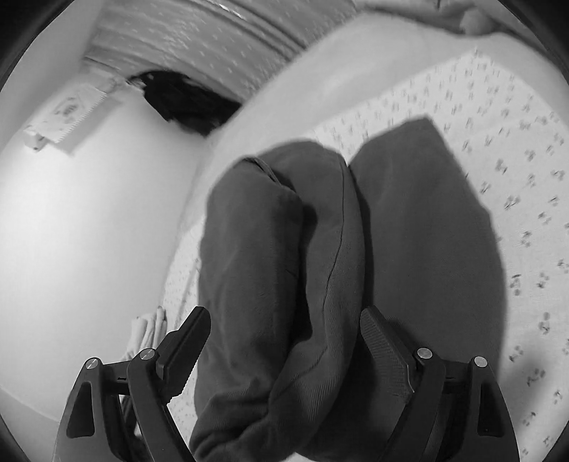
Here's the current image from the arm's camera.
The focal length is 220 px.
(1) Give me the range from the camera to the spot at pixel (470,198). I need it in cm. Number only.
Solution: 10.8
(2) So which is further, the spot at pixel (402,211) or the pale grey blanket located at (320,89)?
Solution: pale grey blanket located at (320,89)
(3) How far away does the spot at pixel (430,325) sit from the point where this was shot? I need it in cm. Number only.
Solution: 10.7
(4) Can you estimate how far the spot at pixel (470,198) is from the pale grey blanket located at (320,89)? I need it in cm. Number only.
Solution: 51.4
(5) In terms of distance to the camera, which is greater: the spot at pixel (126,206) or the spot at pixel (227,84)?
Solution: spot at pixel (227,84)
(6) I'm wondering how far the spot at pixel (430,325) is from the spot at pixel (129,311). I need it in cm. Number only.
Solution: 167.7
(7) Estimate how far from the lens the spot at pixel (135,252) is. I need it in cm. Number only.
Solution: 135.9
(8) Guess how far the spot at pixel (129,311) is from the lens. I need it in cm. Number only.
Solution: 121.7
